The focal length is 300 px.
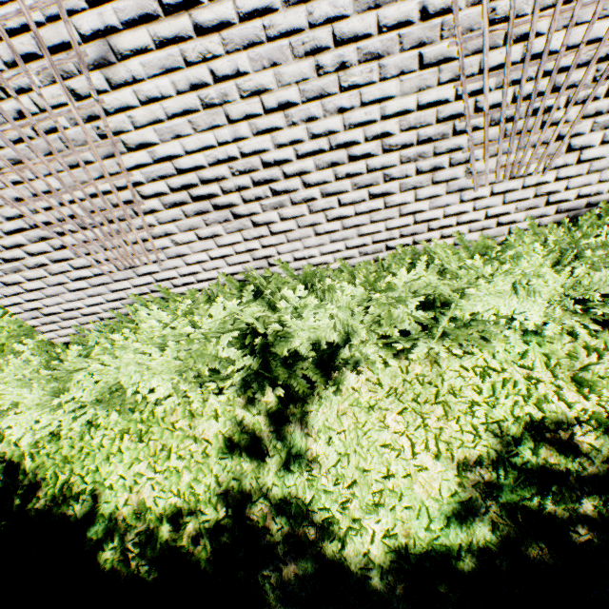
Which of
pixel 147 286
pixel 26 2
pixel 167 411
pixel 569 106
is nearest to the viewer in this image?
pixel 26 2

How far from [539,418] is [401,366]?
1.18m

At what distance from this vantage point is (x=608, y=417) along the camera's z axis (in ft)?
8.13

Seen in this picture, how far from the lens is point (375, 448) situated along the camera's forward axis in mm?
2639

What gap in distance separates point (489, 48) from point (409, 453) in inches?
120

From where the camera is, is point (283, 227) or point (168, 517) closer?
point (283, 227)

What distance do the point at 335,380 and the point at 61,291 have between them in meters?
2.88

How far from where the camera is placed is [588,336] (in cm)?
282

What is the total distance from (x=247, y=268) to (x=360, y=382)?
5.08ft

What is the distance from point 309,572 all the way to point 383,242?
9.82 feet

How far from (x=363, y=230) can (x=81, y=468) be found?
3870 millimetres

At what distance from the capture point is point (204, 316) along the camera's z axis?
9.31 feet

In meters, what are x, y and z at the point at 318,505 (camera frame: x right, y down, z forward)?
(0.12, 1.79, 2.71)

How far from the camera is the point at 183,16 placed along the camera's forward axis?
1.70 meters

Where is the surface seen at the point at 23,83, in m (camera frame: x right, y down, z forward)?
(-1.72, -1.36, 1.87)

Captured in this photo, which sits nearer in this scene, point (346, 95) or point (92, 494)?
point (346, 95)

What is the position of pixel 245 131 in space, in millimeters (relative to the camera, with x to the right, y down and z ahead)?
(-411, -1212, 2137)

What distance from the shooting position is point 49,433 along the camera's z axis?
10.7ft

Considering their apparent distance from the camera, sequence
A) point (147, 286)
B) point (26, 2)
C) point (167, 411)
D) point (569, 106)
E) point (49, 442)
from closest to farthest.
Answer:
1. point (26, 2)
2. point (569, 106)
3. point (167, 411)
4. point (147, 286)
5. point (49, 442)

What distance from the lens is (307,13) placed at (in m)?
1.72

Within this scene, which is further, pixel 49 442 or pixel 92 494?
pixel 49 442

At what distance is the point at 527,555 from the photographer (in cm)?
237

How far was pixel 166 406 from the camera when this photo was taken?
2760 mm
